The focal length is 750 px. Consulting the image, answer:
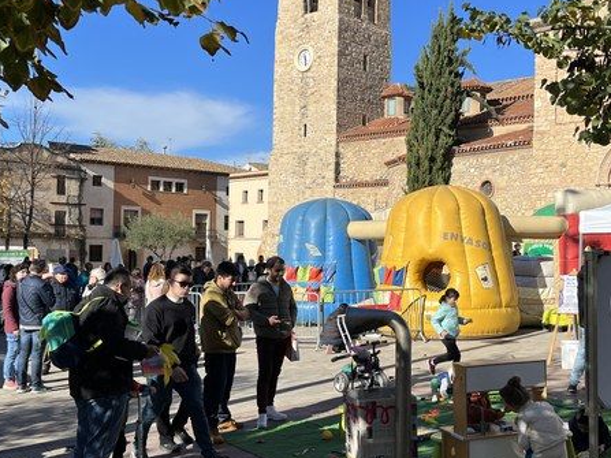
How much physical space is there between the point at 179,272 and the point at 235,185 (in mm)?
48114

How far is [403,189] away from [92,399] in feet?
106

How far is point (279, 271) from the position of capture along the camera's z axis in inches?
334

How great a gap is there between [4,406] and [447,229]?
29.0 feet

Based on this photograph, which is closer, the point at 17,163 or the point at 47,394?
the point at 47,394

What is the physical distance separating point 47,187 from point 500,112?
98.8 feet

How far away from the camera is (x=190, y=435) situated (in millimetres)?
7509

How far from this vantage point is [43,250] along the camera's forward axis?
164 feet

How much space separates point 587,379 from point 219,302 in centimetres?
379

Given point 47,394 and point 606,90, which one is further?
point 47,394

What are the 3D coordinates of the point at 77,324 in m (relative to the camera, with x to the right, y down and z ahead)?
(-1.61, 0.67, 5.57)

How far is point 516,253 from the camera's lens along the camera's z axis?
79.8 feet

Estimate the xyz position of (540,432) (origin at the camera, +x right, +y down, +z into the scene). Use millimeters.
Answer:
(1639, 1421, 5156)

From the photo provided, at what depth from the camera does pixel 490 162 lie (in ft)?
111

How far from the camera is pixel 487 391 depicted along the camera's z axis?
5780 mm

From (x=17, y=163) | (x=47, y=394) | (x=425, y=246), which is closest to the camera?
(x=47, y=394)

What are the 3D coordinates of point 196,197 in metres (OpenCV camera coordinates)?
(-8.18, -2.41, 58.07)

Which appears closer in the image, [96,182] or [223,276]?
[223,276]

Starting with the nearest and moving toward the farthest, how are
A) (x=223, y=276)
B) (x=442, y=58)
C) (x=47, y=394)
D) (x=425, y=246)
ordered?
(x=223, y=276)
(x=47, y=394)
(x=425, y=246)
(x=442, y=58)

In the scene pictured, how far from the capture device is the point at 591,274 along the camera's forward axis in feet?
15.1

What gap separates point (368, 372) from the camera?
19.1ft

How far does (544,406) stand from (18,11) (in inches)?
165

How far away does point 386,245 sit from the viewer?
653 inches
